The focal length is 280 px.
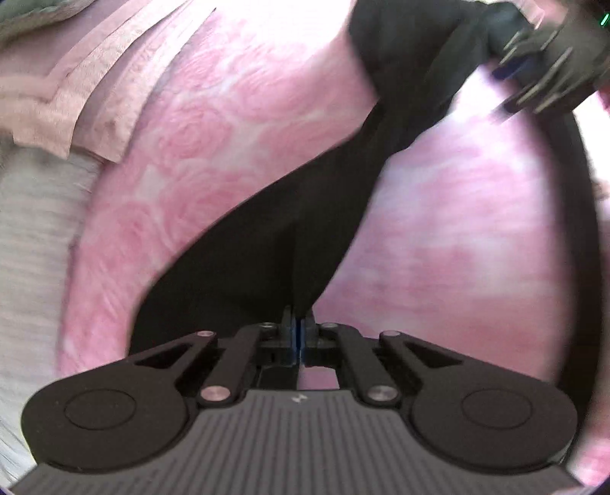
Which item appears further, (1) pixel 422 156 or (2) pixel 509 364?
(1) pixel 422 156

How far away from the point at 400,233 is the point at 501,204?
127mm

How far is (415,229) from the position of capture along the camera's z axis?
257 millimetres

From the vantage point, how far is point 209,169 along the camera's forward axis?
31.6cm

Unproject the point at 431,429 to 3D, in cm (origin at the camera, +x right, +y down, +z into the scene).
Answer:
(2.7, 3.8, 4.5)

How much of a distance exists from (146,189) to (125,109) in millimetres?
139

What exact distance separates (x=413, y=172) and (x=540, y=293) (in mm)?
194

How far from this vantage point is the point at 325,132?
12.10 inches

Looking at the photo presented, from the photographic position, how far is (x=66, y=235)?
0.286m

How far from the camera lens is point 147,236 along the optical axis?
30.2 cm

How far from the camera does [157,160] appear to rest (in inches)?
13.24

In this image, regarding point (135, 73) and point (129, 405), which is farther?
point (135, 73)

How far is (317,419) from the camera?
0.052m

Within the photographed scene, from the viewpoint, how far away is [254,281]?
0.243 metres

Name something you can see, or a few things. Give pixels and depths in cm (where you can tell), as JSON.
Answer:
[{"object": "pale grey ribbed cover", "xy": [34, 229]}, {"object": "pink rose-patterned bedspread", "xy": [458, 236], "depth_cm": 24.8}, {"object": "black garment", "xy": [290, 213]}]

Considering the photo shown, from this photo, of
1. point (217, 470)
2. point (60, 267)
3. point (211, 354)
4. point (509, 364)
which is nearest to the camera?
point (217, 470)

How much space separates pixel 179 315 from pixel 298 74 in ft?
1.126

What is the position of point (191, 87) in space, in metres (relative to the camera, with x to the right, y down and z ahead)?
(-0.172, -0.249, 0.376)
